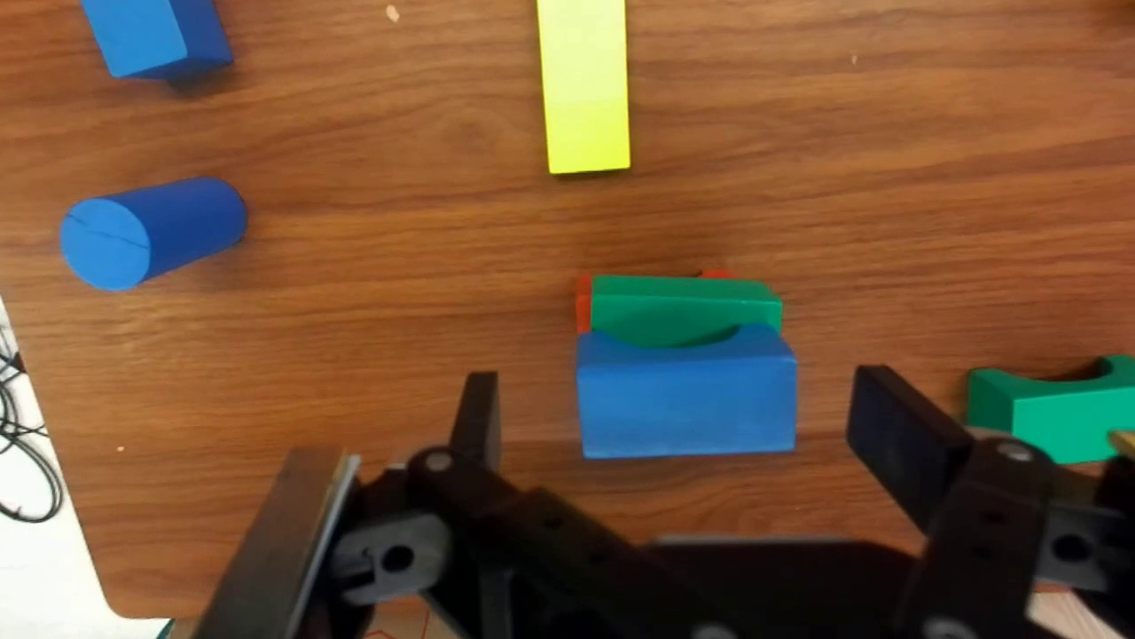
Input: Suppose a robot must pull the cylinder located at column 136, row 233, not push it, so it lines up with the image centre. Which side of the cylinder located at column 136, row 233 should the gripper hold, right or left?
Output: right
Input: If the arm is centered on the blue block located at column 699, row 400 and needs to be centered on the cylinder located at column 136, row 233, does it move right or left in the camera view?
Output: left
